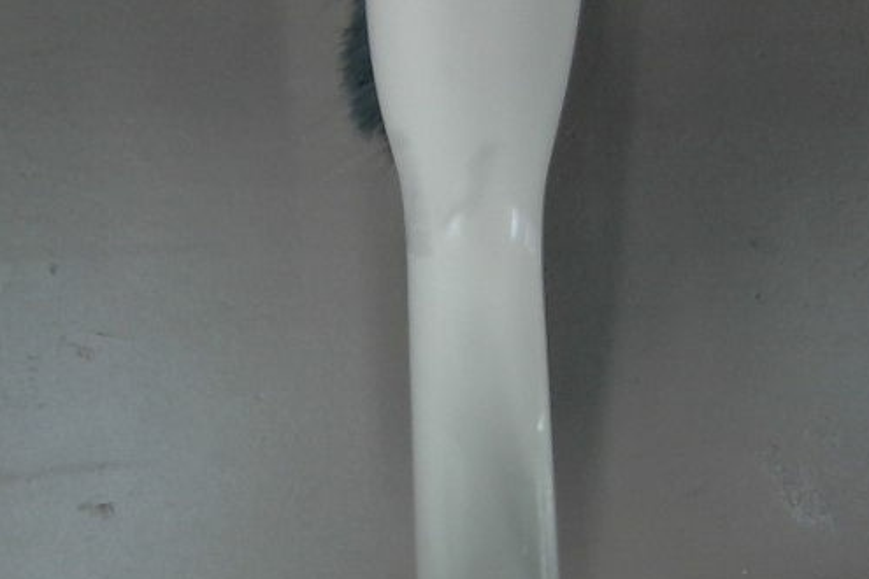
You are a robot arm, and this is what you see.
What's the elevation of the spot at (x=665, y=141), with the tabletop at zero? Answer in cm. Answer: about 0.0 cm
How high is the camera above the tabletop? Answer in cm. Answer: about 23.1 cm
